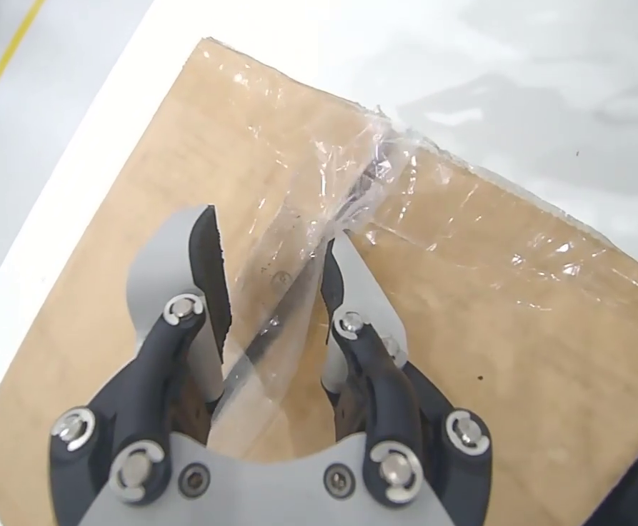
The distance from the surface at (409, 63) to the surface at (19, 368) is 38.2 cm.
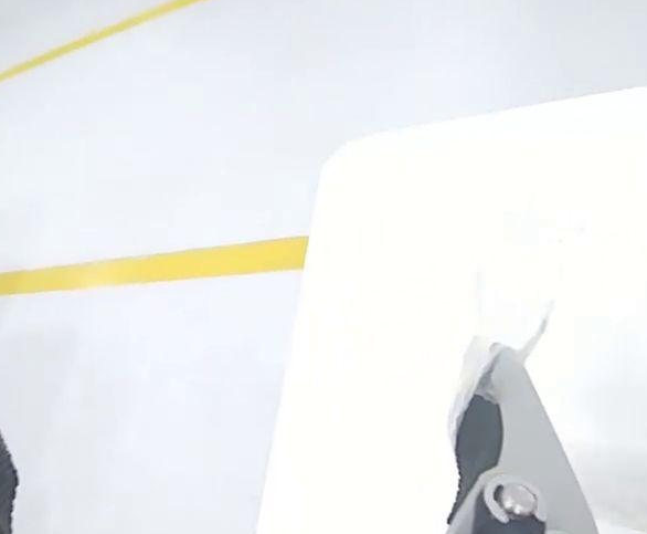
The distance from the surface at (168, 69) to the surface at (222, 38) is 24.0 cm.
